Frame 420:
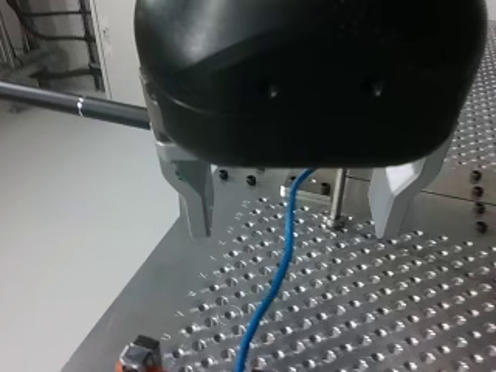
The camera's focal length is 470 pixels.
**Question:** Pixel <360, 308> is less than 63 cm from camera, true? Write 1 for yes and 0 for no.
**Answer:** 1

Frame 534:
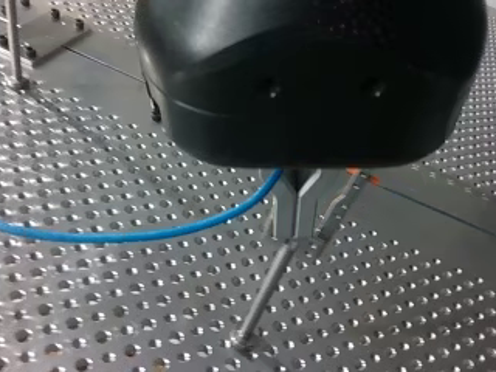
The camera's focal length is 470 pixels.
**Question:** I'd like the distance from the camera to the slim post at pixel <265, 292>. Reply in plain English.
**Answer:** The z-distance from the camera to the slim post at pixel <265, 292> is 27.3 cm.

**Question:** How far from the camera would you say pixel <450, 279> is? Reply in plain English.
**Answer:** The distance from the camera to pixel <450, 279> is 39.8 cm.

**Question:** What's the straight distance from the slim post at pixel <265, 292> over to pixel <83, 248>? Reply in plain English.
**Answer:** A straight line from the slim post at pixel <265, 292> to pixel <83, 248> would be 14.1 cm long.

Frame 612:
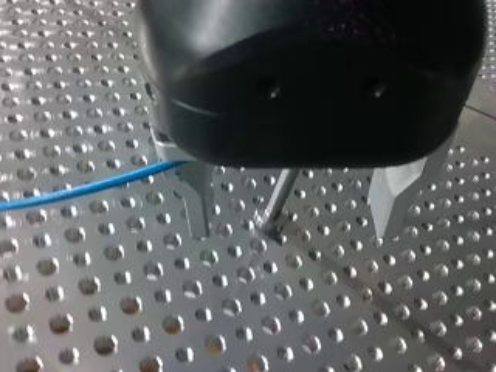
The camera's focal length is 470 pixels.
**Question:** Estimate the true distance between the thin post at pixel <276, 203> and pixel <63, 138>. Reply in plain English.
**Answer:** In the real scene, the thin post at pixel <276, 203> and pixel <63, 138> are separated by 12.3 cm, point to point.

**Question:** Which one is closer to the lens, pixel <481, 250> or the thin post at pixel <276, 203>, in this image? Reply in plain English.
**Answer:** The nearer to the camera, of pixel <481, 250> and the thin post at pixel <276, 203>, is the thin post at pixel <276, 203>.

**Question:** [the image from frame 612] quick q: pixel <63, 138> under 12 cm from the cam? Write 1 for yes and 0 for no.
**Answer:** 0

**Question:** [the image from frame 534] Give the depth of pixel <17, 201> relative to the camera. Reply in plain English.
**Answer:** The distance from the camera to pixel <17, 201> is 34.8 cm.

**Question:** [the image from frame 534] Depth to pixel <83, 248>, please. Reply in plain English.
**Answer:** The range from the camera to pixel <83, 248> is 33.4 cm.

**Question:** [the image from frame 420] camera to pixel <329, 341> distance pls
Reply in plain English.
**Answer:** The z-distance from the camera to pixel <329, 341> is 31.0 cm.

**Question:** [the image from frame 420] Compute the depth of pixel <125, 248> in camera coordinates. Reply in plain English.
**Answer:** The scene depth at pixel <125, 248> is 144.1 cm.

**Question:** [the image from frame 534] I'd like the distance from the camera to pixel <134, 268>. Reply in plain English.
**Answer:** Seen from the camera, pixel <134, 268> lies at a depth of 33.1 cm.

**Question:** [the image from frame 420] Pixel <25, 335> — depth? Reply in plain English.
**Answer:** The z-distance from the camera to pixel <25, 335> is 118.0 cm.

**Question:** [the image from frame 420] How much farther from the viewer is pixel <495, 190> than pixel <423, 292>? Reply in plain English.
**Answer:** The camera's distance to pixel <495, 190> is greater than its distance to pixel <423, 292> by 11.6 cm.

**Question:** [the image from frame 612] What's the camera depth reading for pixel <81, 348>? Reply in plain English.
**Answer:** The depth of pixel <81, 348> is 18.9 cm.

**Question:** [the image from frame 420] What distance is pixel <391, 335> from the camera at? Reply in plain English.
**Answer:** The z-distance from the camera to pixel <391, 335> is 31.4 cm.

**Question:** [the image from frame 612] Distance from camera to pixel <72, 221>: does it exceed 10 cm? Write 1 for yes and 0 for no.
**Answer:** 1

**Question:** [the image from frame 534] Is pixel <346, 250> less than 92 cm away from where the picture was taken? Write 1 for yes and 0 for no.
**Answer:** 1

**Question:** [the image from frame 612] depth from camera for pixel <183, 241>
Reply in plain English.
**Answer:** Pixel <183, 241> has a depth from the camera of 23.6 cm.

